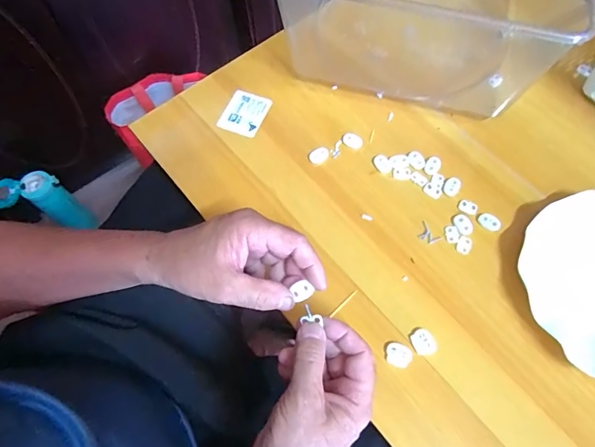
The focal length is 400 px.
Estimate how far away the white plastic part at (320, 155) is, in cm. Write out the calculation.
Endpoints: (310, 161), (328, 149)
True span ≈ 2.5 cm
Span in pixels = √((328 - 310)² + (161 - 149)²) = 22 px
Distance from the camera = focal length × true span / span in pixels = 400 × 2.5 / 22 = 45.5 cm
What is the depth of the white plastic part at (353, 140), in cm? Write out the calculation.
Endpoints: (342, 135), (362, 145)
True span ≈ 2.6 cm
Span in pixels = √((362 - 342)² + (145 - 135)²) = 22 px
Distance from the camera = focal length × true span / span in pixels = 400 × 2.6 / 22 = 47.3 cm
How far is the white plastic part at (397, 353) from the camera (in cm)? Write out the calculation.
Endpoints: (385, 355), (413, 355)
True span ≈ 2.6 cm
Span in pixels = 413 - 385 = 28 px
Distance from the camera = focal length × true span / span in pixels = 400 × 2.6 / 28 = 37.1 cm
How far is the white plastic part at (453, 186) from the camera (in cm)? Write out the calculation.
Endpoints: (452, 177), (452, 196)
True span ≈ 2.2 cm
Span in pixels = 196 - 177 = 19 px
Distance from the camera = focal length × true span / span in pixels = 400 × 2.2 / 19 = 46.3 cm
